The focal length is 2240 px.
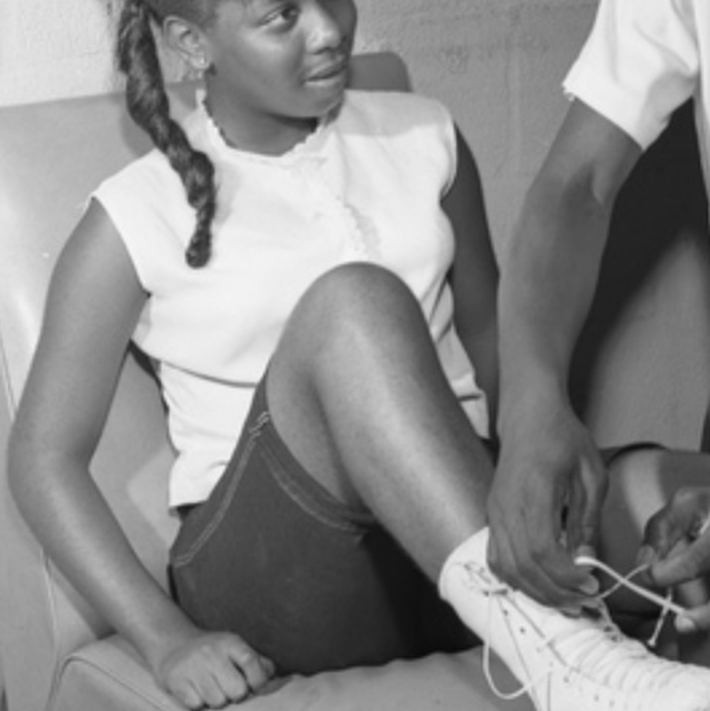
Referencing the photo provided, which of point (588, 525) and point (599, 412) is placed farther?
point (599, 412)

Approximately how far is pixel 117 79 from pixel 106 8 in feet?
0.26

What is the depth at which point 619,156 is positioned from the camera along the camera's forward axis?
2.17 metres

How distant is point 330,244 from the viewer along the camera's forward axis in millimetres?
2107

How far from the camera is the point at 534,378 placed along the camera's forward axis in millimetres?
1967

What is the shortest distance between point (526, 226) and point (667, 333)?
51 cm

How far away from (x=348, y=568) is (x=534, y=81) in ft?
2.62

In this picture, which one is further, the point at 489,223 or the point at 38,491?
the point at 489,223

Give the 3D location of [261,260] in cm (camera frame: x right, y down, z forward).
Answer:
(-9, -9, 209)

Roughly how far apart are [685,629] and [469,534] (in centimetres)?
19

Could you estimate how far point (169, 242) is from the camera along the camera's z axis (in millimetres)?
2066

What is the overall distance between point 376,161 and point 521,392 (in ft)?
1.08

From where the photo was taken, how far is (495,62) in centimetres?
254

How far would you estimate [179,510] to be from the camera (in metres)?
2.15

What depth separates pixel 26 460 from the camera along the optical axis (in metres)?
2.07

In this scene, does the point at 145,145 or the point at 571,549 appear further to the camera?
the point at 145,145

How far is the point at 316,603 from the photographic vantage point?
6.56 feet

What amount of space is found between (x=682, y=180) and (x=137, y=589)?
2.85ft

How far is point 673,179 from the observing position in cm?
255

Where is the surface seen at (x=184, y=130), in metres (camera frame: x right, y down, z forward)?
(-0.16, -0.21, 2.15)

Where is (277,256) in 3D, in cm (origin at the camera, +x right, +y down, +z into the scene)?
(-7, -9, 209)
